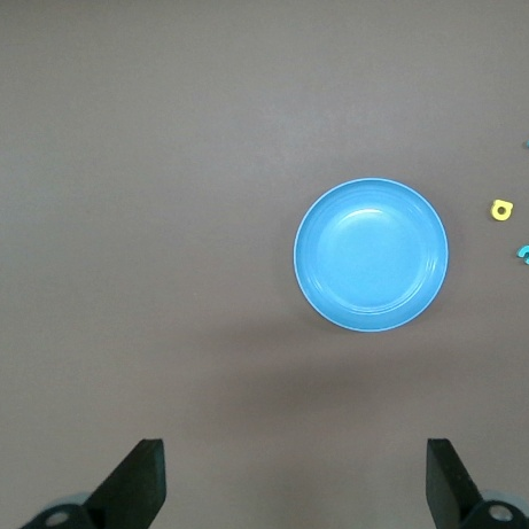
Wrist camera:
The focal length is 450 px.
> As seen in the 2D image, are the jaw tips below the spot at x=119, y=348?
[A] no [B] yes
B
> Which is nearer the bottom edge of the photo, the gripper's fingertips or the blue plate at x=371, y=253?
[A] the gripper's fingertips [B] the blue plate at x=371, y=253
A
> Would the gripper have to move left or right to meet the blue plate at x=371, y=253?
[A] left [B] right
B
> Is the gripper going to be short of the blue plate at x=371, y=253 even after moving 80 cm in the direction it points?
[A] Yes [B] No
B
